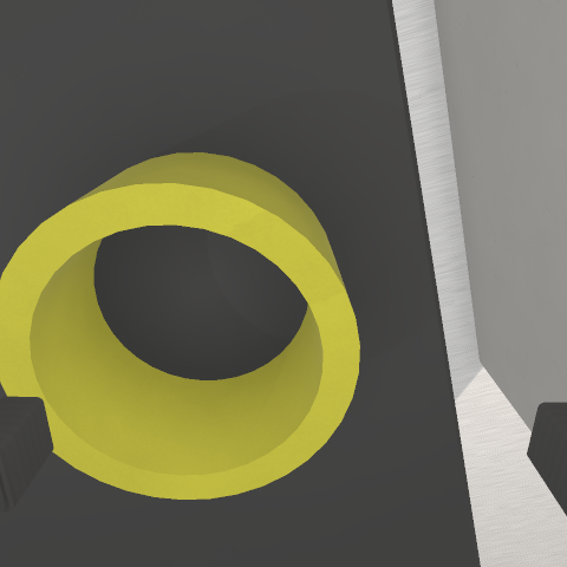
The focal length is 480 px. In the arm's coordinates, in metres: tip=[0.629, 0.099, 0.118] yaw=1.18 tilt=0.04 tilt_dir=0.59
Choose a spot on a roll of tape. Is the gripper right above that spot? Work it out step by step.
Roll of tape: at (147, 404)
Where the gripper would land: (281, 292)
Gap right in the image ≈ -0.047 m
Gap up in the image ≈ -0.032 m
Image right, in the arm's axes = (cos(yaw), sin(yaw)) = (cos(1.18), sin(1.18)) = (0.381, 0.925)
Image up, in the arm's axes = (-sin(yaw), cos(yaw)) = (-0.925, 0.381)
Move = gap right × image right + gap up × image up = -0.047 × (0.381, 0.925) + (-0.032) × (-0.925, 0.381) = (0.012, -0.056) m
New position = tip + move = (0.629, 0.099) + (0.012, -0.056) = (0.641, 0.043) m
Distance to move = √(0.012² + (-0.056)²) = 0.057 m
Lined up (within 0.02 m)? 0.057 ≥ 0.02, so no
